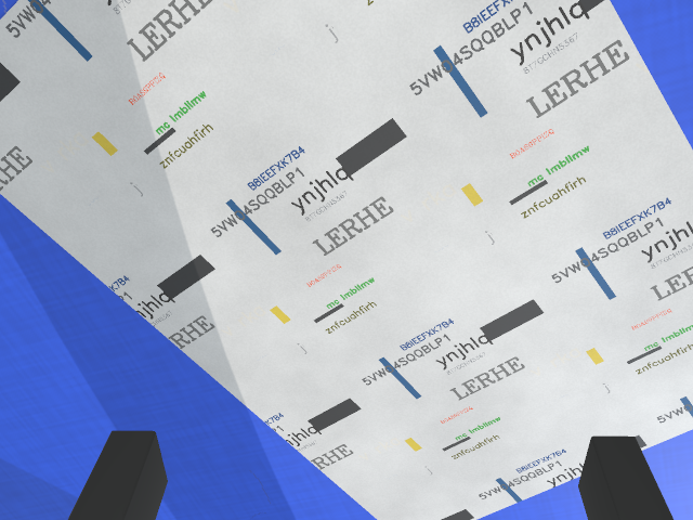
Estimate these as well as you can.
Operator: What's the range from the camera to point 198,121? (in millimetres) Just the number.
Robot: 232
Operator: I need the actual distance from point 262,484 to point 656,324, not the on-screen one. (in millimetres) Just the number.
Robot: 200
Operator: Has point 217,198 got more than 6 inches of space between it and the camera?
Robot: Yep
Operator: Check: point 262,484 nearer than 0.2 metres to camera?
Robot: Nope
